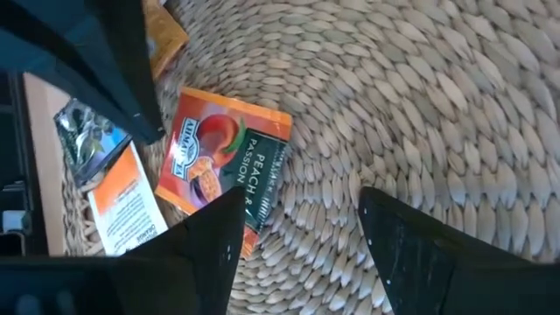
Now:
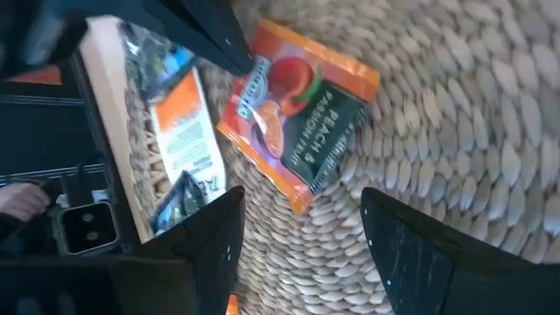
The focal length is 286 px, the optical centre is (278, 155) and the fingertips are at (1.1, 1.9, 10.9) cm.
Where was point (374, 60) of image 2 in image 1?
[289, 100]
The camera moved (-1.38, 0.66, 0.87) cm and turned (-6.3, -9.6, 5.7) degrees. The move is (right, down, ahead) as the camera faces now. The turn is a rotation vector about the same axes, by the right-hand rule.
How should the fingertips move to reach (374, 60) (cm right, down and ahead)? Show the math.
Same point in image 1: (289, 100)
Lens distortion: small
With the camera's turn undone = (289, 100) rotated by (6.3, 9.6, -5.7) degrees = (331, 62)
Disparity in x = 331 - 374 = -43 px
Pixels from centre = 331 - 278 = 53 px
Depth = (focal length · move right - pixels from centre · move ahead) / disparity = (286 · (-1.38) - 53 · 0.87) / (-43) = (-394.68 - 46.11) / (-43) = -440.79 / (-43) = 10.3 cm
Right of the camera = (x - centre x) · depth / focal length = (374 - 278) · 10.3 / 286 = 3.5 cm
Down from the camera = (y - centre y) · depth / focal length = (60 - 155) · 10.3 / 286 = -3.4 cm
Offset = (right, down, depth) - fingertips = (3.5, -3.4, 10.3) - (1.1, 1.9, 10.9) = (2.4, -5.3, -0.6) cm
Would the fingertips close on that exact spot? no
